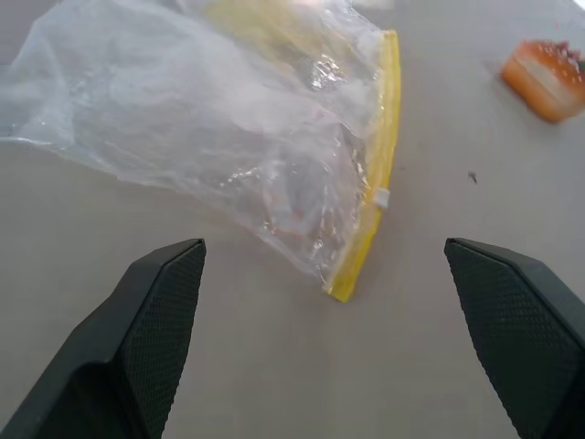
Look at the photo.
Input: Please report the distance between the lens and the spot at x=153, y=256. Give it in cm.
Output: 8.1 cm
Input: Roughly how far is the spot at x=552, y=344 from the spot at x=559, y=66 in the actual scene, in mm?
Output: 345 mm
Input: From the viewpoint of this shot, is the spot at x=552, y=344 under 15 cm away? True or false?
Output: True
